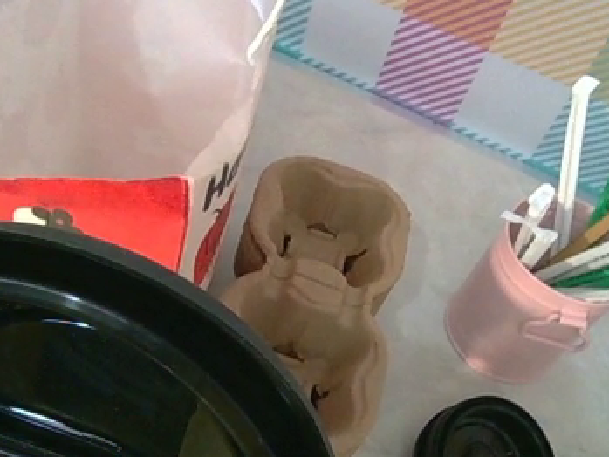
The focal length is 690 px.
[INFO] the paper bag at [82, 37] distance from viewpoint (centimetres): 44.2
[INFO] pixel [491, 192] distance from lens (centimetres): 64.9
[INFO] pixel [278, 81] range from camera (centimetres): 68.6
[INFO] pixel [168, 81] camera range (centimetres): 46.8
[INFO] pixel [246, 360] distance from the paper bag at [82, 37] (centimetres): 41.2
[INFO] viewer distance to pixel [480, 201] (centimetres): 63.9
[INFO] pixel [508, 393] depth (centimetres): 51.4
